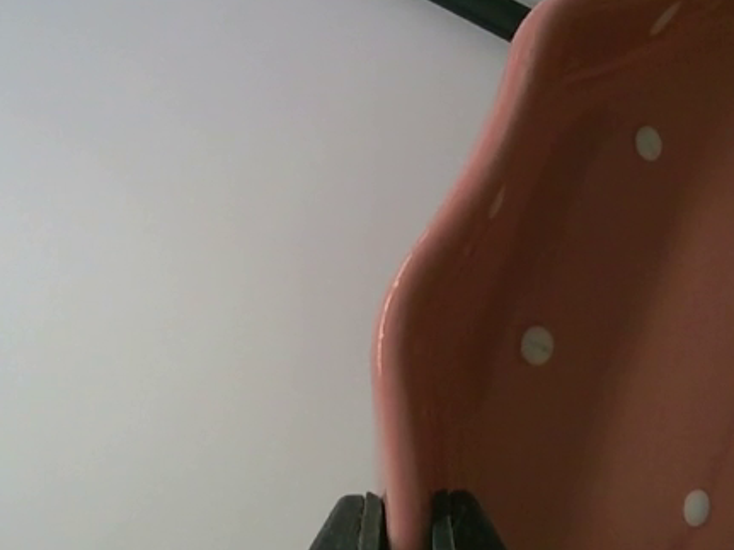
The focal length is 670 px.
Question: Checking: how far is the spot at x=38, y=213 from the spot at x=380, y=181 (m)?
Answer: Around 0.318 meters.

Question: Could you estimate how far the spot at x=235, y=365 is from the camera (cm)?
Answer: Around 59.2 centimeters.

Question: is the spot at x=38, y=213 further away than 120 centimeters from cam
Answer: No.

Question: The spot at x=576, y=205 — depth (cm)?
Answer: Around 12.8 centimeters.

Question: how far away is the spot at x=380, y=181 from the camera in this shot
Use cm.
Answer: Around 66.0 centimeters.

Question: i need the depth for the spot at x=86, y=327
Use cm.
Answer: Around 59.0 centimeters.

